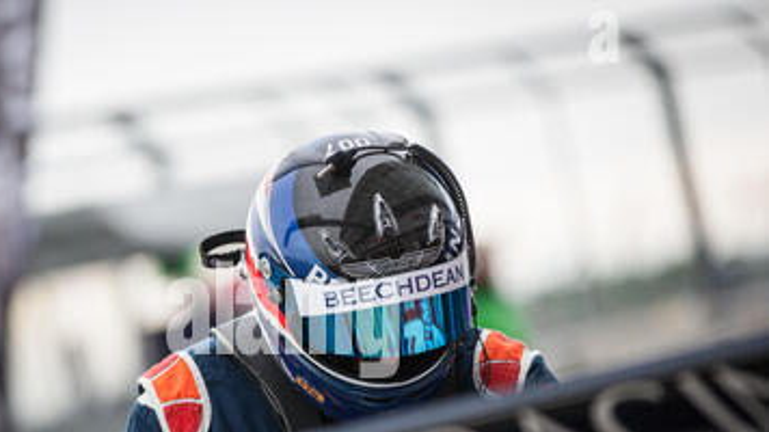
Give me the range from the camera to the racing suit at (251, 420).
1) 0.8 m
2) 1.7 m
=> 2) 1.7 m
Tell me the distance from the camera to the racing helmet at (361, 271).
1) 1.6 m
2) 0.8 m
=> 1) 1.6 m
